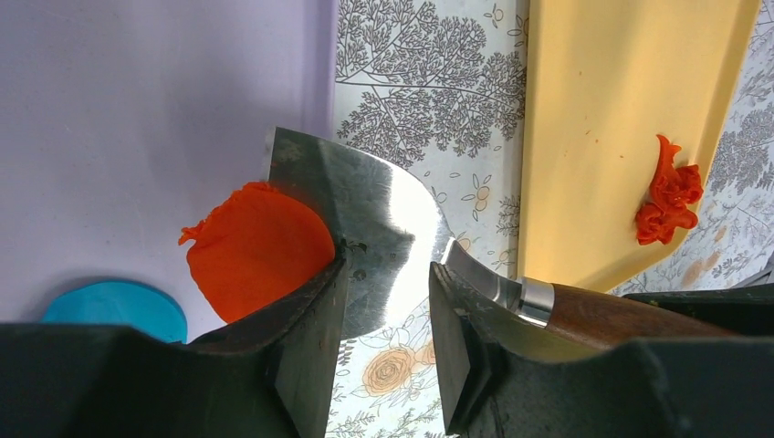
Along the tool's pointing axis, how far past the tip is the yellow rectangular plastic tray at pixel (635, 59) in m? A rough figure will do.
0.17 meters
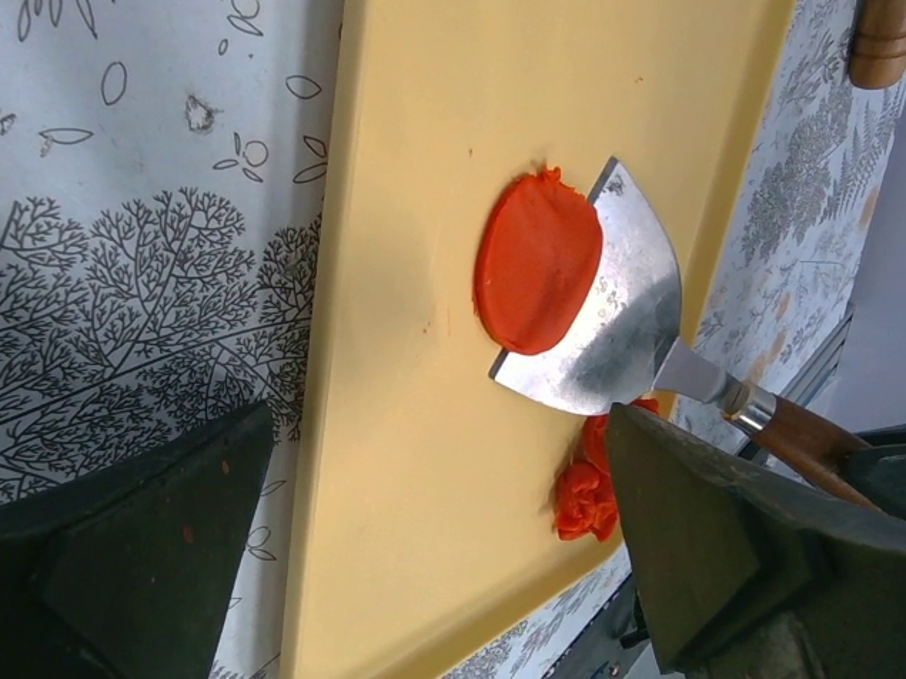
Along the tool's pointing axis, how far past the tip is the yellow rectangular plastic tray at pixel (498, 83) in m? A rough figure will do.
0.08 meters
